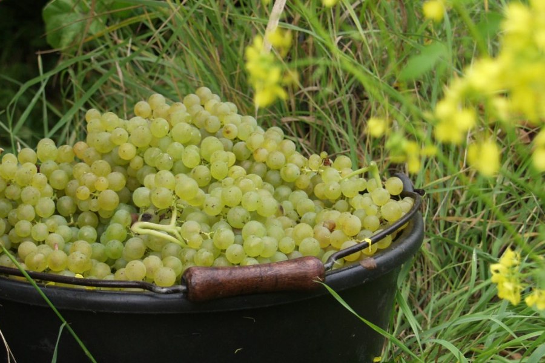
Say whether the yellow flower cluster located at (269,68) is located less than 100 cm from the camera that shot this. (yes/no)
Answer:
yes
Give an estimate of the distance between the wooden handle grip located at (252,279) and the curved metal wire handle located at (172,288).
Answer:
5.2 cm
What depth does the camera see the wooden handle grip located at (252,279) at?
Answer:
72.5 cm
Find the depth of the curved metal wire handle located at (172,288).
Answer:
72.6 cm
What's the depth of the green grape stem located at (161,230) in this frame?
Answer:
80.2 cm
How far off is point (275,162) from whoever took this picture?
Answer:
85.9 cm
